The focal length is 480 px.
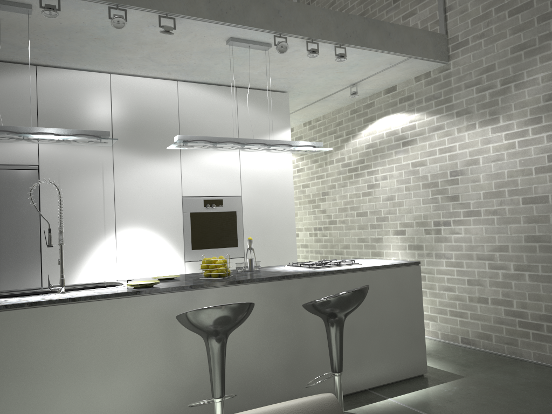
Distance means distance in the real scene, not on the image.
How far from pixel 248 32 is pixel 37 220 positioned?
2.56 m

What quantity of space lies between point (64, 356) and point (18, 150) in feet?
8.01

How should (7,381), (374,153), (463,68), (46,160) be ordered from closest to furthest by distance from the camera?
(7,381) → (46,160) → (463,68) → (374,153)

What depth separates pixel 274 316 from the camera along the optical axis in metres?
3.44

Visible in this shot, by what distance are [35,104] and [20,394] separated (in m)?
2.86

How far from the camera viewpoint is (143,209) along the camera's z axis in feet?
16.1

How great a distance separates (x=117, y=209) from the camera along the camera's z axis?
189 inches

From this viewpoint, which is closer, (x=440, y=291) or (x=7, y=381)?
(x=7, y=381)

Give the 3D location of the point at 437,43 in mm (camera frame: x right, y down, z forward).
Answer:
(1695, -1718, 5020)

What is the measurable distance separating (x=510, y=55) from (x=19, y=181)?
469cm

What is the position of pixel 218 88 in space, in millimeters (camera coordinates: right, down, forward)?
(-657, -1347, 5418)

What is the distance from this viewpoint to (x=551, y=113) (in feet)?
13.6

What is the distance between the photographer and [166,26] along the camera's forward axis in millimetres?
3623

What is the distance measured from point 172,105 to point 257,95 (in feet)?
3.47

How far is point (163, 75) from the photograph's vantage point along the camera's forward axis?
5055 mm

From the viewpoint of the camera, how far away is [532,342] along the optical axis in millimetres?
4332

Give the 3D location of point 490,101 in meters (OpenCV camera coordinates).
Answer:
(2.09, -1.03, 4.66)

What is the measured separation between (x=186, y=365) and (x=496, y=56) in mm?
3951

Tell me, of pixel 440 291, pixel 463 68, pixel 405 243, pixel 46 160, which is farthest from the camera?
pixel 405 243

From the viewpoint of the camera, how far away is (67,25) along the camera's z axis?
3.75 metres

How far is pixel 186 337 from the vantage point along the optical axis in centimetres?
312

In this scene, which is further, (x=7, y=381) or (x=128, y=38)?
(x=128, y=38)

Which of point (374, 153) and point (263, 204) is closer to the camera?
point (263, 204)
